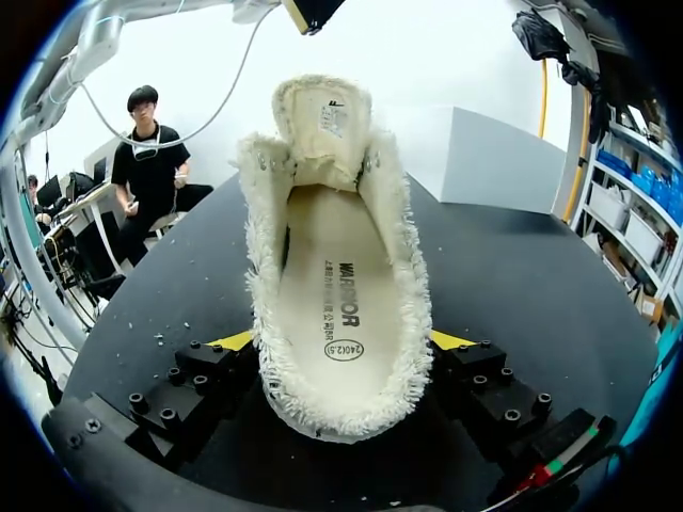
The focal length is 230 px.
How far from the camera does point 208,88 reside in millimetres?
1013

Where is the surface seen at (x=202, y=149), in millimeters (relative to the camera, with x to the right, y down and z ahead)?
(-1030, -759, 1285)

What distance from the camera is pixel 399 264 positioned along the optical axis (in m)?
0.096

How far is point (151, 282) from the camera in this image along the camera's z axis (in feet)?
0.499

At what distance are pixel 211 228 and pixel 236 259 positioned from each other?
82 mm

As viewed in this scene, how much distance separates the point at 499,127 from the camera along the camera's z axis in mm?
229

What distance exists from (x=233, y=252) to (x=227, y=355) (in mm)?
140

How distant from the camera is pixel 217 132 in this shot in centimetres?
122.7

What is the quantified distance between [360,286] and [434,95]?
132.3 centimetres

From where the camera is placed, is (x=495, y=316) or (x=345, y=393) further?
(x=495, y=316)

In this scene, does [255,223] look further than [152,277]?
No

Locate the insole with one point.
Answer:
(339, 256)

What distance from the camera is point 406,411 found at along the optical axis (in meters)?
0.064

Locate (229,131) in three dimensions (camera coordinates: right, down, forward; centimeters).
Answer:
(-77.4, -83.4, 123.8)

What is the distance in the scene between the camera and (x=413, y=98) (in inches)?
39.27

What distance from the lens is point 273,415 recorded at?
8.5 centimetres

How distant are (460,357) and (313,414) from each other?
0.185ft
